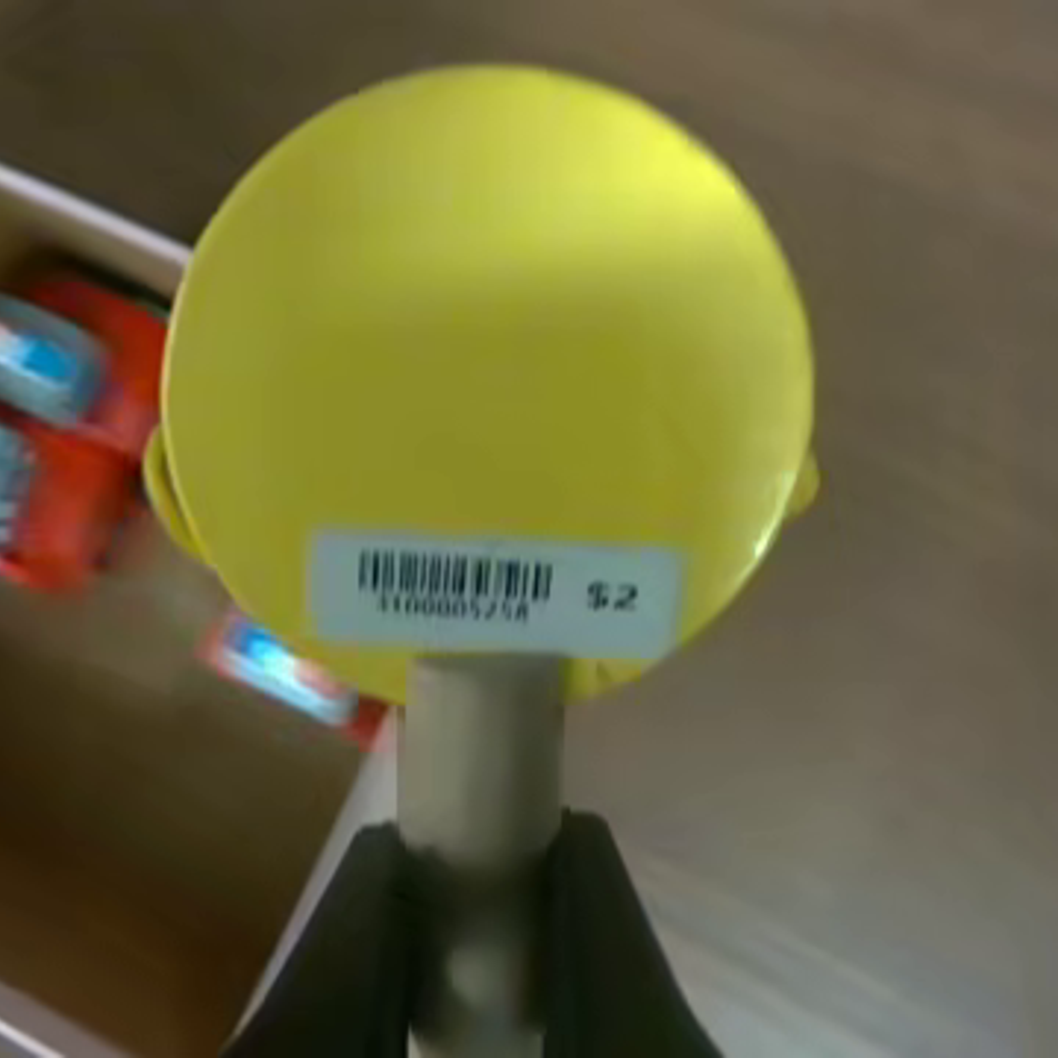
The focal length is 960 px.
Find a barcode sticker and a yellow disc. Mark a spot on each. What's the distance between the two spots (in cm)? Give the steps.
Barcode sticker: pixel (436, 592), depth ≈ 7.7 cm
Yellow disc: pixel (489, 357), depth ≈ 7.3 cm
Gap across the image ≈ 1.9 cm
Depth gap = 7.7 - 7.3 = 0.4 cm
Total distance = √(gap across the image² + depth gap²) = √(1.9² + 0.4²) = 1.9 cm
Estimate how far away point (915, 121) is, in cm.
32.0
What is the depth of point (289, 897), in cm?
31.8
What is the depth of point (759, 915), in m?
0.303
